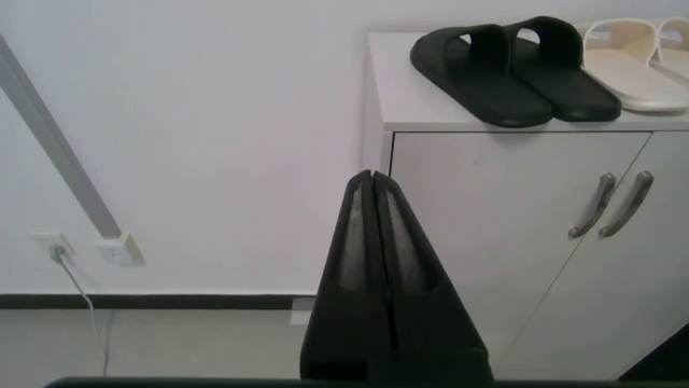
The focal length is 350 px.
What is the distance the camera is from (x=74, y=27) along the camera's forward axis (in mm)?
471

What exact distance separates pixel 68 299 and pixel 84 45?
65.7 cm

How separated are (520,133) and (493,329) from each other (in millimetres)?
346

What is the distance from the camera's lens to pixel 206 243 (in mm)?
737

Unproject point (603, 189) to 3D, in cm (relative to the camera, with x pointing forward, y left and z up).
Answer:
(33.1, -24.8, 0.8)

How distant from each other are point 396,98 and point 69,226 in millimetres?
724

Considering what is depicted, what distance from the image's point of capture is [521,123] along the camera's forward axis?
10.73 inches

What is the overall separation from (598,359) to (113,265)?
0.972 meters

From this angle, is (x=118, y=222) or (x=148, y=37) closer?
(x=148, y=37)

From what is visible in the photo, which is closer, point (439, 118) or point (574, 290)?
point (439, 118)

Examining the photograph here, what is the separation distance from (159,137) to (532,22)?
1.775 feet

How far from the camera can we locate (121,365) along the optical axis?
794 mm

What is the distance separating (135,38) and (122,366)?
70.9 cm

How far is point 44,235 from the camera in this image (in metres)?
0.716

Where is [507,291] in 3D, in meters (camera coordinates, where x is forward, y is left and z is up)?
(0.450, -0.213, -0.120)

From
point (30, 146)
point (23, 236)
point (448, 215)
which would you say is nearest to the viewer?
point (448, 215)

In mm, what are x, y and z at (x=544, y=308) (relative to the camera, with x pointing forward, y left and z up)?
(480, -278, -152)

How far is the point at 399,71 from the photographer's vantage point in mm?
361

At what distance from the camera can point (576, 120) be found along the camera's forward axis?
11.19 inches

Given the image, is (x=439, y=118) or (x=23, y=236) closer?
(x=439, y=118)

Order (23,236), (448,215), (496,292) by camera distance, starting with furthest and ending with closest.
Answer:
(23,236), (496,292), (448,215)

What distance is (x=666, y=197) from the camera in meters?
0.351

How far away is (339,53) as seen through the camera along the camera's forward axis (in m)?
0.499
